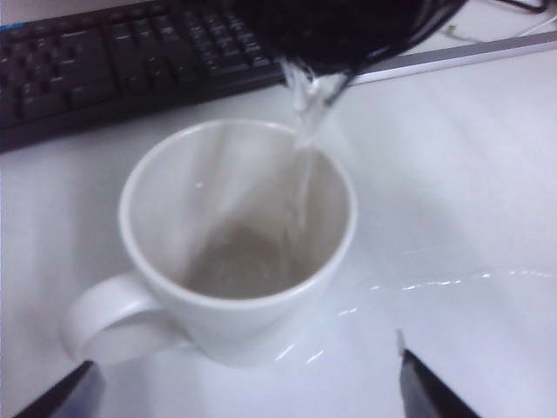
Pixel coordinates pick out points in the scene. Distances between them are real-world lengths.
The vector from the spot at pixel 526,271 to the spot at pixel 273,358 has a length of 7.3 inches.
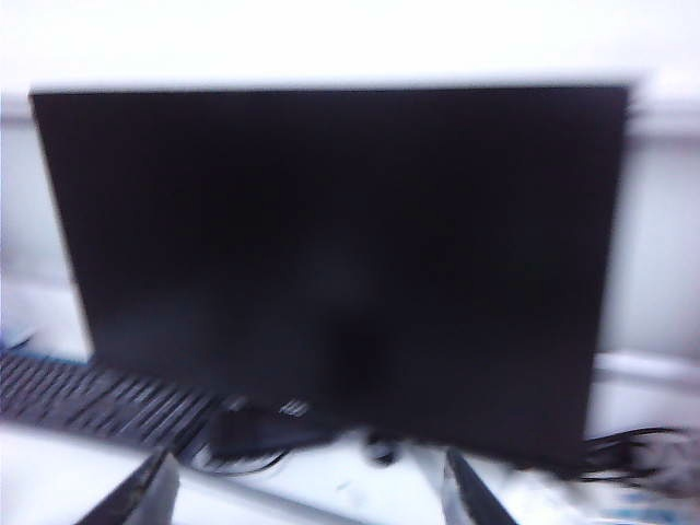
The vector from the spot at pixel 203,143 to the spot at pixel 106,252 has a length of 7.2 inches.
